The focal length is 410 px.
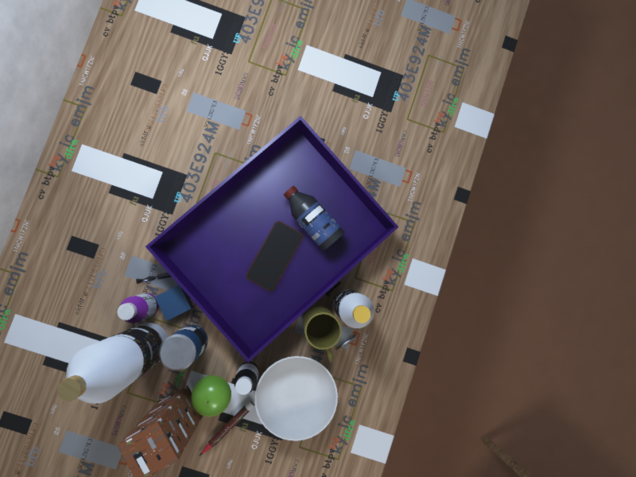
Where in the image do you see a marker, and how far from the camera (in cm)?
[229, 426], 84.8 cm

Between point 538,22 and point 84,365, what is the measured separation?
6.684ft

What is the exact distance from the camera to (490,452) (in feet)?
5.358

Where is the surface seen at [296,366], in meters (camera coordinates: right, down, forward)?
(-0.044, 0.267, 0.868)

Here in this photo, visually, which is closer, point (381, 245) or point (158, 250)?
point (158, 250)

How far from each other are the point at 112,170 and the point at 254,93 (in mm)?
345

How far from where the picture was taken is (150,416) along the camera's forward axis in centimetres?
74.7

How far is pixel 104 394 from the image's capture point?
60.9 cm

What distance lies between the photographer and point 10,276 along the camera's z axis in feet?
2.786

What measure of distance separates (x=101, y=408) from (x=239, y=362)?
29.2 centimetres

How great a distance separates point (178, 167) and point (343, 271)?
41.6 centimetres

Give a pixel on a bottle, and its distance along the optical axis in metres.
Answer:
(313, 218), 0.837 metres

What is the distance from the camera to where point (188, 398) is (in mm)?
829

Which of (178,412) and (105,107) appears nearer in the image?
(178,412)

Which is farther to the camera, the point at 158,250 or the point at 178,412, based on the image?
the point at 158,250

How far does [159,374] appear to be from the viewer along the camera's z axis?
2.818 feet

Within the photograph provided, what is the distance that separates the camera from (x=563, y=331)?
168.3 cm

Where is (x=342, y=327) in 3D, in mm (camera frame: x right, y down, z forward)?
(52, 191, 892)

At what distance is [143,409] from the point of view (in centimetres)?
85.3

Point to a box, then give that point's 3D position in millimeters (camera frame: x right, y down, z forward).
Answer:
(160, 435), at (-250, 314, 661)
